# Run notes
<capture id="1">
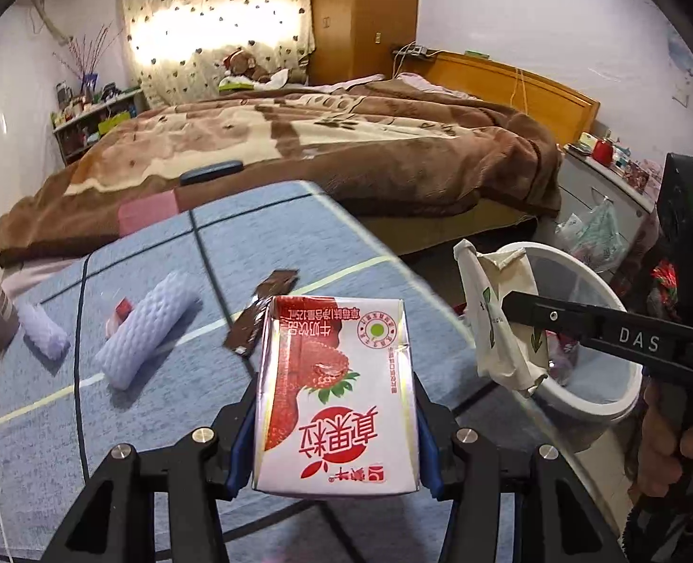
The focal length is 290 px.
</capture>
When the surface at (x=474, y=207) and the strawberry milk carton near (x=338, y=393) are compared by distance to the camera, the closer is the strawberry milk carton near (x=338, y=393).
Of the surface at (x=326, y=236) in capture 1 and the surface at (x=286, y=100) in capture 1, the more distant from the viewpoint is the surface at (x=286, y=100) in capture 1.
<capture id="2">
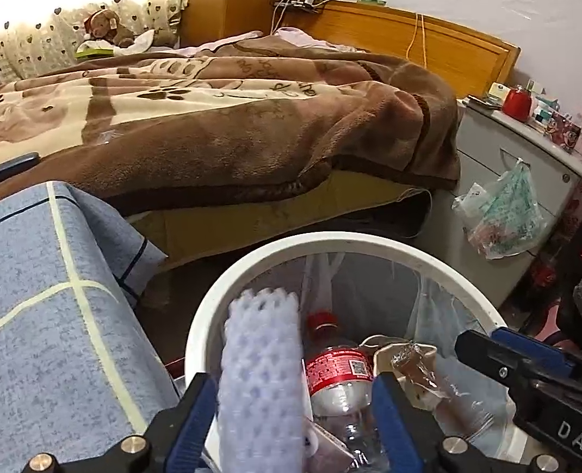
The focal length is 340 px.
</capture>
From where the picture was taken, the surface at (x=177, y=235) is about 56.0 centimetres away.
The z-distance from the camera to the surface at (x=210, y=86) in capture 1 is 178.9 centimetres.
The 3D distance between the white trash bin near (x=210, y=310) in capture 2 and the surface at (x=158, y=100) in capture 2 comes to 67.6 centimetres.
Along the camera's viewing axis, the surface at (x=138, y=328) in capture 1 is 17.4 centimetres out.
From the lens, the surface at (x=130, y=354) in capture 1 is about 16.3 centimetres away.
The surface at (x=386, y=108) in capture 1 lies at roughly 94.3 centimetres from the camera.
